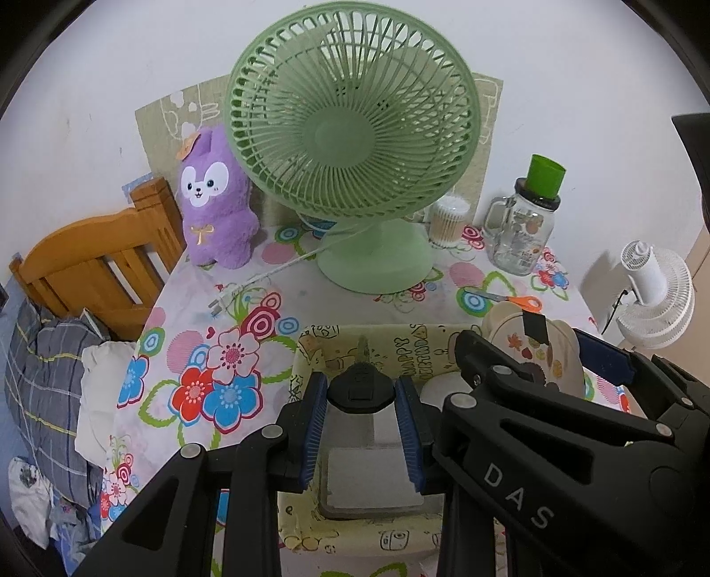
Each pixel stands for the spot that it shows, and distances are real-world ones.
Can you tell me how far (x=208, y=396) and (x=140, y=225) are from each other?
374 millimetres

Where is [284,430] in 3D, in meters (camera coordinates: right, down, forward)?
(-0.022, 0.036, 0.073)

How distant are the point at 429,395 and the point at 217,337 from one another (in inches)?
10.15

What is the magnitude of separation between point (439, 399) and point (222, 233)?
347 millimetres

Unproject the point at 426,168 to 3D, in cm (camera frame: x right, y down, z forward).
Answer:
(5.3, -11.2, 19.0)

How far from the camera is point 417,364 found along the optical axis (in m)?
0.23

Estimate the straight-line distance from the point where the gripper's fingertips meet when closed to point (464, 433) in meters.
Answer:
0.08

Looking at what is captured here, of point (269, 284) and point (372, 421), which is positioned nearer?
point (372, 421)

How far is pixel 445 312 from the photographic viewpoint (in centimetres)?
33.4

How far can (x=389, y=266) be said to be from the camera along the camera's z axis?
36.2 centimetres

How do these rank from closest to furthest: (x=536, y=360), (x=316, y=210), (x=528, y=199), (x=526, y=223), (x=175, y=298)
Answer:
1. (x=536, y=360)
2. (x=316, y=210)
3. (x=528, y=199)
4. (x=526, y=223)
5. (x=175, y=298)

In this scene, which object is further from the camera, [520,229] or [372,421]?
[520,229]

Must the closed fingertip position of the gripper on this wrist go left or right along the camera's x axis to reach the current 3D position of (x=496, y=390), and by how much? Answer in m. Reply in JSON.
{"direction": "right", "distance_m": 0.044}

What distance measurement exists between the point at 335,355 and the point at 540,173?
0.33 metres

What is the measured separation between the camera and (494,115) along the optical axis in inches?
12.14

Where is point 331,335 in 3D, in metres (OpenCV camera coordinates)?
(-0.020, 0.018, 0.202)

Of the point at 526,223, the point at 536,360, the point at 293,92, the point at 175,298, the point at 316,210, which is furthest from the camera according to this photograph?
the point at 175,298

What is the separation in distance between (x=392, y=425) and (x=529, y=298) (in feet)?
0.95

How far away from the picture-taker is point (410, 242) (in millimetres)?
390

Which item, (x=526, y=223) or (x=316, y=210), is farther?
(x=526, y=223)

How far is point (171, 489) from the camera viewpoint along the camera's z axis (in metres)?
0.05

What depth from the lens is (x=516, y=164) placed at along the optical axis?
371 mm

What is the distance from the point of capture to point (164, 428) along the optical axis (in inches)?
9.04

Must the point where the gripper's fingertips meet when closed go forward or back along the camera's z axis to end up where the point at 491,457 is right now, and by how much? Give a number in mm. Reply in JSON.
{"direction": "back", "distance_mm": 82}

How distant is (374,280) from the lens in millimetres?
356

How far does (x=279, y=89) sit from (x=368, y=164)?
0.09m

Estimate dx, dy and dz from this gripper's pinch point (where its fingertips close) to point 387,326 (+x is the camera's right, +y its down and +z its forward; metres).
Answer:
(0.021, -0.023, 0.070)
